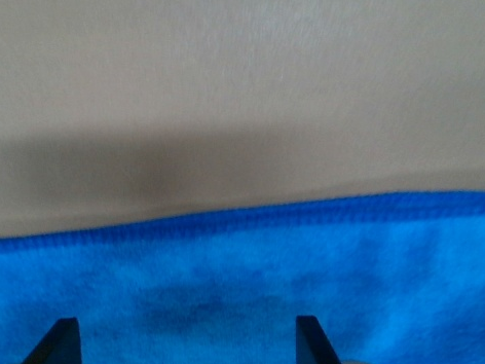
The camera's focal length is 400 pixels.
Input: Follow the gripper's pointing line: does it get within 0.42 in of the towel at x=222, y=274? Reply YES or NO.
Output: NO.
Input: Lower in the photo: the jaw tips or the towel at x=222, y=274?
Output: The jaw tips.
